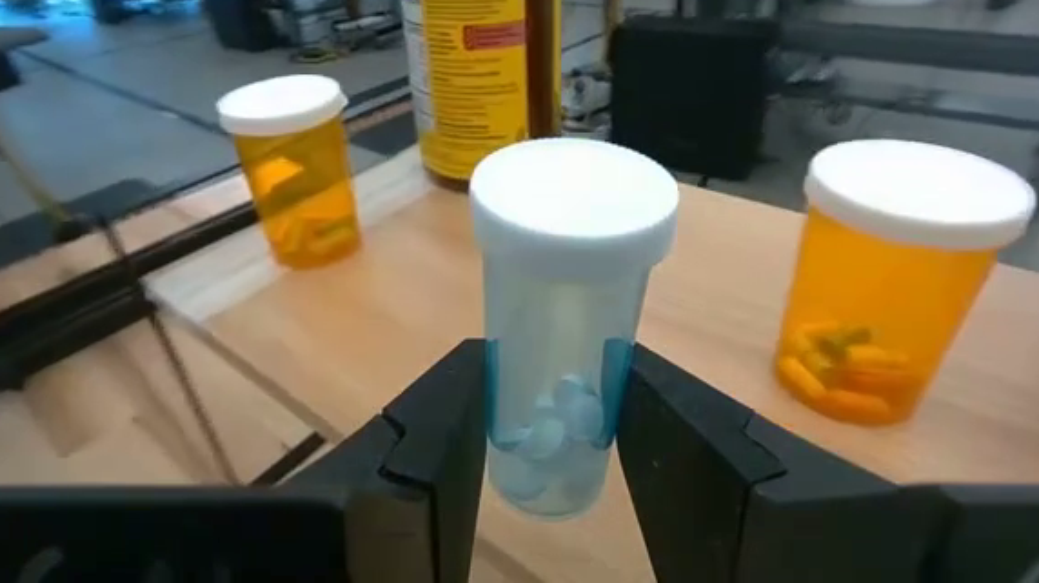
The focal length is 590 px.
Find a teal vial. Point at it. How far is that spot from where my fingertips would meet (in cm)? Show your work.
Where the fingertips would meet: pixel (560, 359), depth ≈ 10.9 cm
Teal vial: pixel (558, 338), depth ≈ 8.5 cm
Ahead = object depth - fingertip depth = 8.5 - 10.9 = -2.4 cm
Right of the fingertips ≈ -0.3 cm
Down from the fingertips ≈ -0.7 cm
Straight-line distance = √(ahead² + right² + down²) = √((-2.4)² + (-0.3)² + (-0.7)²) = 2.5 cm
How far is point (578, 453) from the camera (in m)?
0.097
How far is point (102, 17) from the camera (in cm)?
520.3
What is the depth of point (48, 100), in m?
3.891
